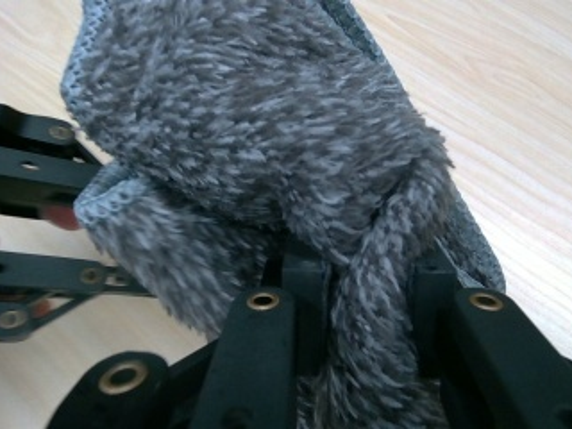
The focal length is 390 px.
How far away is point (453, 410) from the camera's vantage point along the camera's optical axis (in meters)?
0.066

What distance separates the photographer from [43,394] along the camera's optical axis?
218 millimetres

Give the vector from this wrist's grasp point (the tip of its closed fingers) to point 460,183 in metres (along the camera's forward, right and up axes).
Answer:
(0.136, 0.097, 0.027)

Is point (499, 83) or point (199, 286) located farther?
point (499, 83)

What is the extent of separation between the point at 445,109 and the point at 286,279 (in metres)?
0.242

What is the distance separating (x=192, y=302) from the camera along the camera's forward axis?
0.091 metres

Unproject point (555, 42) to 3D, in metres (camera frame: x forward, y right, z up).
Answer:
(0.291, 0.215, 0.138)

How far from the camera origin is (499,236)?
0.758ft

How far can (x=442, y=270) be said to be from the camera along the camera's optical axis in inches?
2.91

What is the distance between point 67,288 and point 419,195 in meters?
0.129

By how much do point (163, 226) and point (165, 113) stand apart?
25 mm

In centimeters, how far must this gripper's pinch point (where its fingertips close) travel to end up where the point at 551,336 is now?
17.3

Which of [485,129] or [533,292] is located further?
[485,129]

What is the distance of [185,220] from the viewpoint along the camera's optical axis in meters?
0.091

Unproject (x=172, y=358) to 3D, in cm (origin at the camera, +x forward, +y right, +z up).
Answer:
(21.9, -6.2, -7.9)

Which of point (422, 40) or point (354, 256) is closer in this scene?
point (354, 256)

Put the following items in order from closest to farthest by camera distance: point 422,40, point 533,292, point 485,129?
1. point 533,292
2. point 485,129
3. point 422,40

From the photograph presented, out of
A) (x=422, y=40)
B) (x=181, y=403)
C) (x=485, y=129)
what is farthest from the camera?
(x=422, y=40)

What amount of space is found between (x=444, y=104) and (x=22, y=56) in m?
0.327

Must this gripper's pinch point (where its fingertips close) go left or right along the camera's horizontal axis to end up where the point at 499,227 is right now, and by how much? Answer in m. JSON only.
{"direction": "right", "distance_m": 0.116}

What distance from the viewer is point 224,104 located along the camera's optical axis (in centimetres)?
8.0

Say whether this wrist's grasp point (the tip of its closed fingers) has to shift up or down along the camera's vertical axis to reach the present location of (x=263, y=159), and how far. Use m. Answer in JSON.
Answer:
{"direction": "up", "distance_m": 0.017}

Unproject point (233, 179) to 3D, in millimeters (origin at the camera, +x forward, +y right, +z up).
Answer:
(81, -11, 7)

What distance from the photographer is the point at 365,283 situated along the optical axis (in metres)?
0.077

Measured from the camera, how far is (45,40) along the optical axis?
0.326 meters

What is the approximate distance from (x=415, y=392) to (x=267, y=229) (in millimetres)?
47
